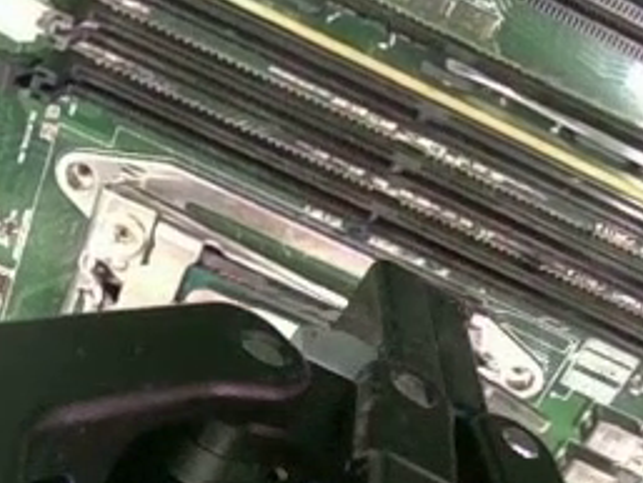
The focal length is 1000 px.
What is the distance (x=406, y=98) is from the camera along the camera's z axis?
0.179 m

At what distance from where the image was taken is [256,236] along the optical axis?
194 millimetres

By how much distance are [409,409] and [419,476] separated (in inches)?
0.75

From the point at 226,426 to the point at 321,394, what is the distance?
17 mm

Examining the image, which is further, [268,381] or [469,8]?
[469,8]

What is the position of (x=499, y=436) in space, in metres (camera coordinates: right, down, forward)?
(0.023, 0.025, 0.127)

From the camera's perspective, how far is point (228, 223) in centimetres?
19.4

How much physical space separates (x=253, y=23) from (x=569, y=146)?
0.195 feet

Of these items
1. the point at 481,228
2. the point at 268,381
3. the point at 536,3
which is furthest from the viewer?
the point at 481,228

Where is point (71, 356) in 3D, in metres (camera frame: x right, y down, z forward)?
(-0.024, 0.011, 0.096)

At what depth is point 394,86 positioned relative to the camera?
0.587 ft

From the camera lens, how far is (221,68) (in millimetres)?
182

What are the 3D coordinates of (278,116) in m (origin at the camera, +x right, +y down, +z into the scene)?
(-0.008, -0.022, 0.183)

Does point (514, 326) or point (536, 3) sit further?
point (514, 326)

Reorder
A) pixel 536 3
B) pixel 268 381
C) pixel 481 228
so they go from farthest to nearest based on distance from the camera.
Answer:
pixel 481 228 → pixel 536 3 → pixel 268 381

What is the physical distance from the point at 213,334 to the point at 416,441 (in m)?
0.026

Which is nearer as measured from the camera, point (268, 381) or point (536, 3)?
point (268, 381)

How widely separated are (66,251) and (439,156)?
0.255 feet

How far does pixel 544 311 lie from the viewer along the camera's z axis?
190 mm

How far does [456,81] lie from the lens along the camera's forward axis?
178 mm

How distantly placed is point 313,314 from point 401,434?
8.5cm

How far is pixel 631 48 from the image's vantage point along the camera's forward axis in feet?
0.539

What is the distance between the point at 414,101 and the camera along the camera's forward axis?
0.587 feet
